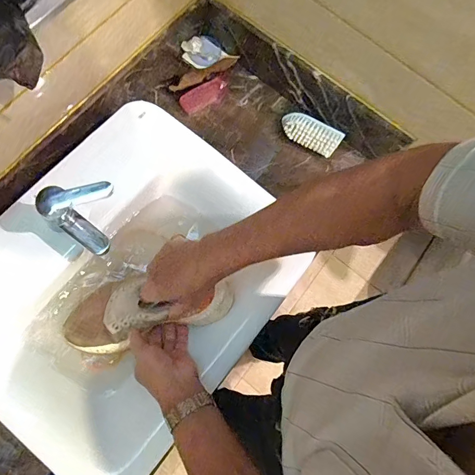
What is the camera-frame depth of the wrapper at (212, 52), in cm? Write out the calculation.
Opposite edges: (180, 44), (238, 56)
Physical span parallel to the image plane ≈ 13.6 cm
Span in the image = √((238 - 180)² + (56 - 44)²) = 59 px
Focal length ≈ 370 px
Depth = focal length × physical span / span in the image = 370 × 13.6 / 59 = 85.3 cm
